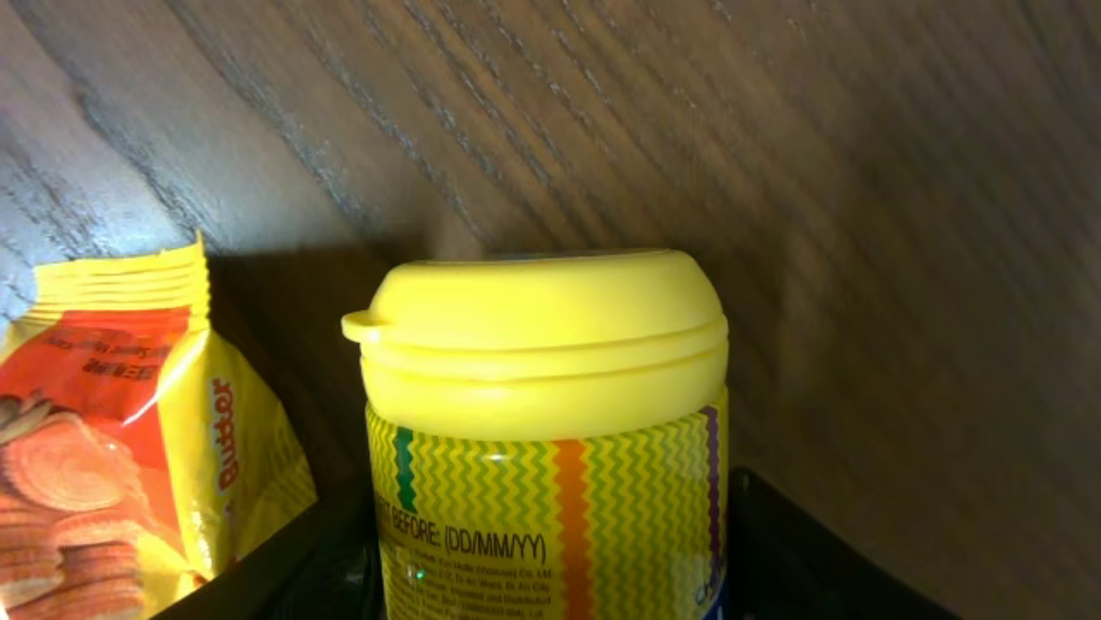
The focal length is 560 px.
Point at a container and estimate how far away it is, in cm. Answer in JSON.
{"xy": [544, 360], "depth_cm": 6.5}
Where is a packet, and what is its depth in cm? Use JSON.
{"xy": [155, 471], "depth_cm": 7.8}
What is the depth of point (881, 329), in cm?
12.8
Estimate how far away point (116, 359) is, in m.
0.08
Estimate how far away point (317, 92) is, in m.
0.11
